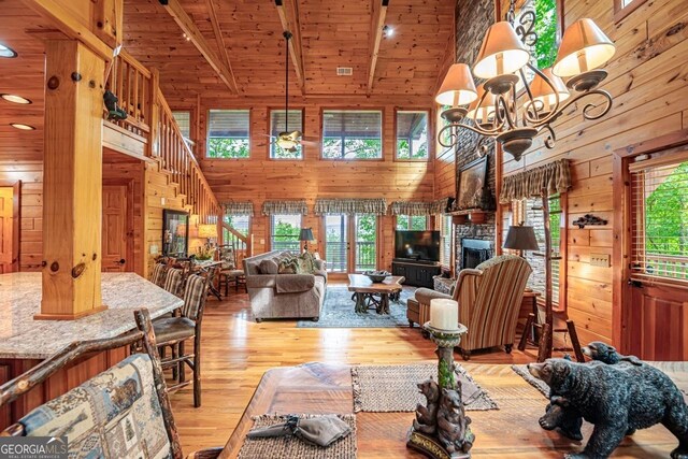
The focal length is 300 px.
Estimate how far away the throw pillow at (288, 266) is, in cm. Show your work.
Opposite edges: (278, 266), (299, 266)
Physical span ≈ 32.7 cm
Span in the image = 299 - 278 = 21 px
Depth = focal length × physical span / span in the image = 300 × 32.7 / 21 = 467.1 cm
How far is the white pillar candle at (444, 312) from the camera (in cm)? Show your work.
Opposite edges: (444, 298), (444, 330)
Physical span ≈ 8.9 cm
Span in the image = 330 - 298 = 32 px
Depth = focal length × physical span / span in the image = 300 × 8.9 / 32 = 83.4 cm
